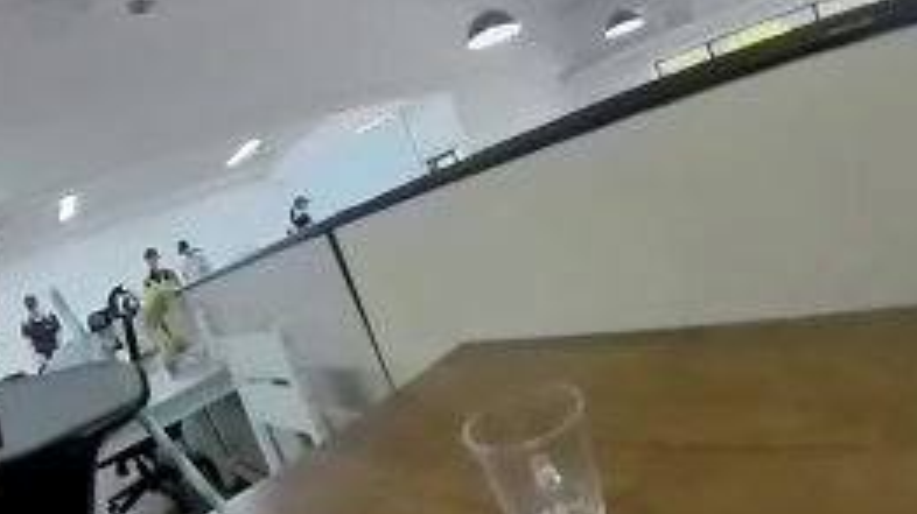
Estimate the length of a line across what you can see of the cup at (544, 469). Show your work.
Actual size ≈ 7.0 cm
Edges: (485, 481), (595, 460)
Apparent size = √((595 - 485)² + (481 - 460)²) = 112 px
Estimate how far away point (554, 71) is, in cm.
631.7
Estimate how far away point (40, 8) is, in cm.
345.6
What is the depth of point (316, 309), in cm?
123.5
